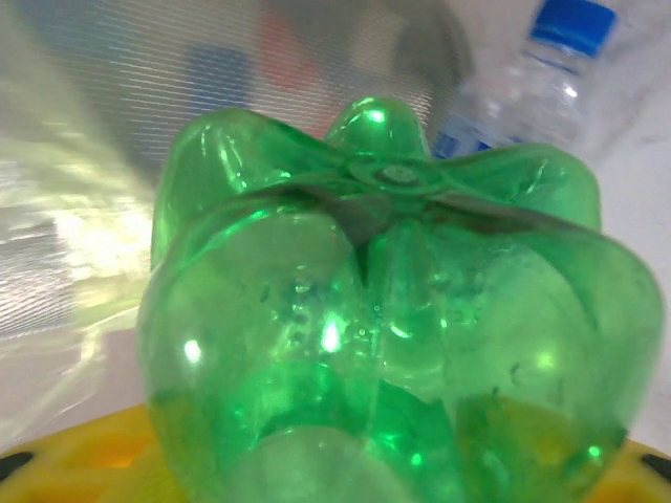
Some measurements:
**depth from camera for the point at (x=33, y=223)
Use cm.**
About 12.0 centimeters.

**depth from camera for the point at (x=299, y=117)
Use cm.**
About 16.9 centimeters.

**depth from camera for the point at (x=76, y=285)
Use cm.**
About 14.7 centimeters.

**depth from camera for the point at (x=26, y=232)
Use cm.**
About 12.0 centimeters.

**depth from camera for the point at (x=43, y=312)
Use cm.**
About 14.9 centimeters.

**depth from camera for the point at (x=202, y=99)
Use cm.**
About 13.9 centimeters.

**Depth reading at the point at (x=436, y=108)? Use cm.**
About 22.1 centimeters.

